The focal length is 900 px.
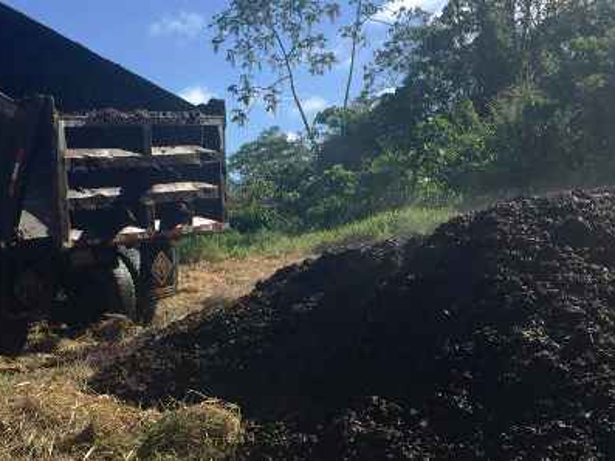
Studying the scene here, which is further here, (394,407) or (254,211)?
(254,211)

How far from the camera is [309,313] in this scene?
6.17 metres

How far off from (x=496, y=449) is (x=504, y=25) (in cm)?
2336

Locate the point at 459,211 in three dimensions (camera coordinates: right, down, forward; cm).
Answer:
(265, -34, 1605)

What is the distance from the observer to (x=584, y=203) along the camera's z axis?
6.68 m

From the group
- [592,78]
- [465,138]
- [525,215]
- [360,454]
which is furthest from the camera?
[465,138]

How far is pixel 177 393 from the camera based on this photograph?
5.58 metres

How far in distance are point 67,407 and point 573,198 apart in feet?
12.9

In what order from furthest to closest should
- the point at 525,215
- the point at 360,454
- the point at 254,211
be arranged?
the point at 254,211, the point at 525,215, the point at 360,454

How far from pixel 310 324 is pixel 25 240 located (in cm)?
256

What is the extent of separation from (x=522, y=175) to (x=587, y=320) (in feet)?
40.5

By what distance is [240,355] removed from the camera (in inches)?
231

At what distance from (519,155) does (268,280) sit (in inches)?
425

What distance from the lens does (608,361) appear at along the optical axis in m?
4.82

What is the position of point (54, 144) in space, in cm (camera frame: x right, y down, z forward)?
(-189, -65, 659)

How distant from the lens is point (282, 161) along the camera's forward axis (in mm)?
39693

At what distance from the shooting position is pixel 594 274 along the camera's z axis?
567cm

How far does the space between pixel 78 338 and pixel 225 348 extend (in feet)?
8.69

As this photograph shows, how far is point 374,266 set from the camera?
21.7 feet

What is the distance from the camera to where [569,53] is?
18.0 m

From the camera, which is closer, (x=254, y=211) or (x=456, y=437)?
(x=456, y=437)

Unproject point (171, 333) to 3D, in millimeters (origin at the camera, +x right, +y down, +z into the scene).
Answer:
(-1023, 774, 6664)

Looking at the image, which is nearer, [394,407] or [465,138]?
[394,407]
